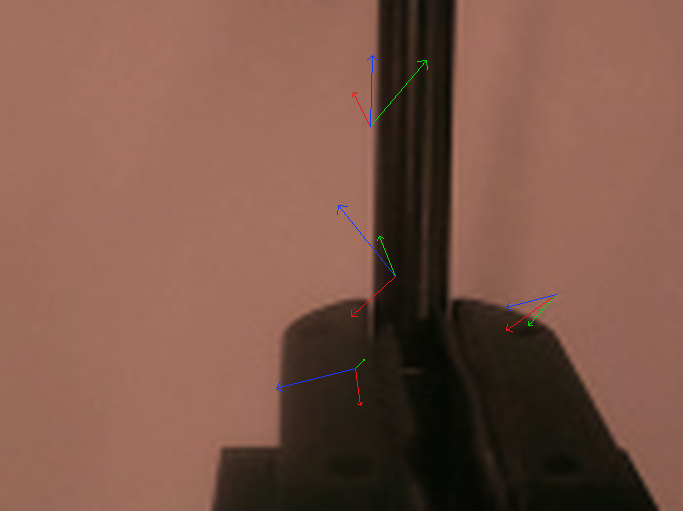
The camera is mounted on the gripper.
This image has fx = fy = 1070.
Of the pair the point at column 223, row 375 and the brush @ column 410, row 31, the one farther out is the point at column 223, row 375.
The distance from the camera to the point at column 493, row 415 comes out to 8.5 cm.
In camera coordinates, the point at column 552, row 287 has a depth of 22.6 cm.
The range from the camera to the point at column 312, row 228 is 22.5 cm.
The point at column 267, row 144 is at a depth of 23.4 cm.
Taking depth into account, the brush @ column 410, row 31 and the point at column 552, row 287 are 14.4 cm apart.
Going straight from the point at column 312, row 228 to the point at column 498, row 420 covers 14.4 cm.
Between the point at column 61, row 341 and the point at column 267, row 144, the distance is 6.3 cm.
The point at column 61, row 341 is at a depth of 20.5 cm.
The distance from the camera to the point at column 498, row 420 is 8.4 cm.
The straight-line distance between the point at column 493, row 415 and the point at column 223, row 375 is 12.7 cm.
